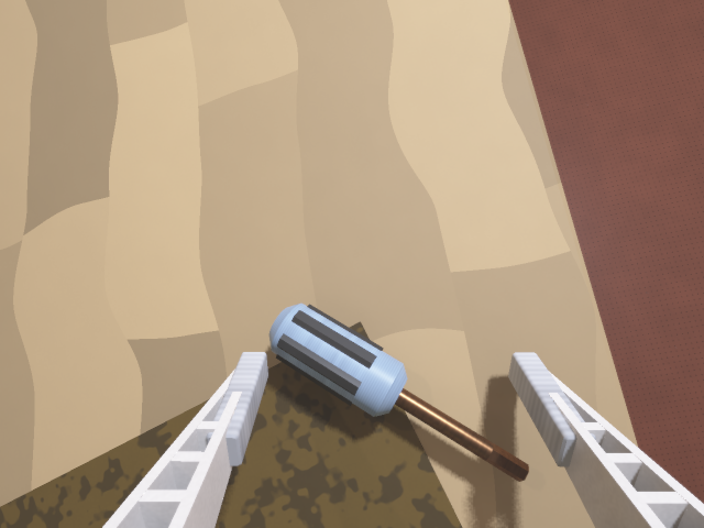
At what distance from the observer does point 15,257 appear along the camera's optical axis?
15.2 centimetres

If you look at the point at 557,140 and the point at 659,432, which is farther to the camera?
the point at 557,140

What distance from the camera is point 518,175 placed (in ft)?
0.421

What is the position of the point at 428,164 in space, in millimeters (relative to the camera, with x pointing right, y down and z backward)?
(25, -33, -134)

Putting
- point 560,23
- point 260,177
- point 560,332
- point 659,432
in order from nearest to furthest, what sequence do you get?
1. point 560,332
2. point 260,177
3. point 659,432
4. point 560,23

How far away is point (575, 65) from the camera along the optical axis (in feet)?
2.789

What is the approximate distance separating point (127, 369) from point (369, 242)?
92mm

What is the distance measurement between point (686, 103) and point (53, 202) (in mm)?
1050

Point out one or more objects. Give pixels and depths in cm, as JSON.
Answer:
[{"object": "screwdriver", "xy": [369, 377], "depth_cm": 10.7}]

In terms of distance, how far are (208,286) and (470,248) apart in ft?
0.286

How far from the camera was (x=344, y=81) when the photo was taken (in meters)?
0.144

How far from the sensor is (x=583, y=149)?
81.7 centimetres

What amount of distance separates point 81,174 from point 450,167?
136 millimetres

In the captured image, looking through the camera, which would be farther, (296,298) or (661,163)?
(661,163)

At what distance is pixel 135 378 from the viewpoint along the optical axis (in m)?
0.136

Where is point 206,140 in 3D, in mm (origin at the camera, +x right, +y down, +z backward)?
(-53, -45, -148)

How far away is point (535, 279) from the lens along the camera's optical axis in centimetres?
12.2

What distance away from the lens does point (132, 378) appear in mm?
136
